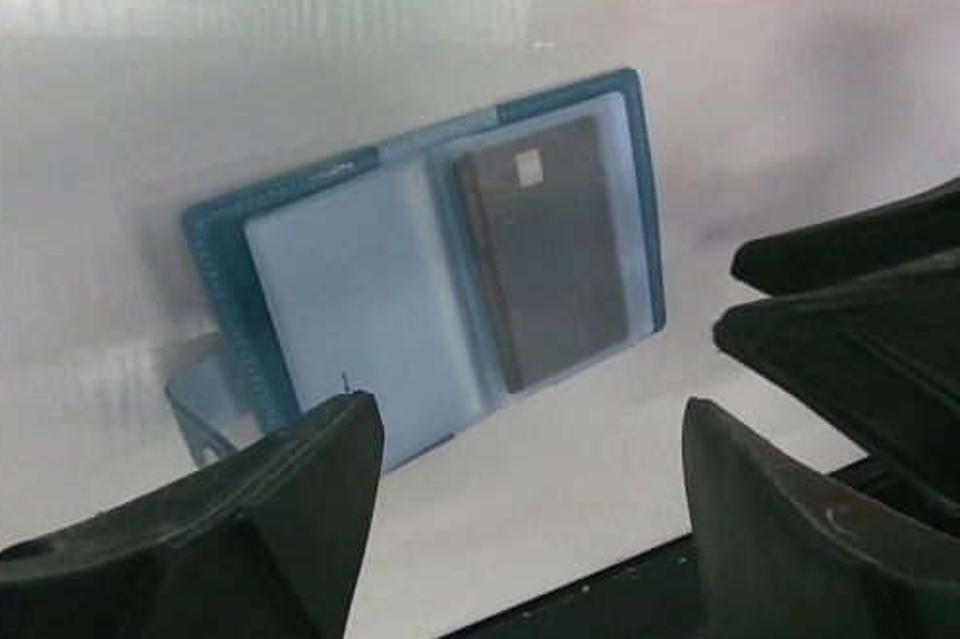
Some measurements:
- the grey credit card at pixel (547, 255) sideways distance from gripper: right: 2 mm
- forward reach from the gripper tips to the holder at pixel (429, 286): 74 mm
- the holder at pixel (429, 286) left/right from fingers: left: 34 mm
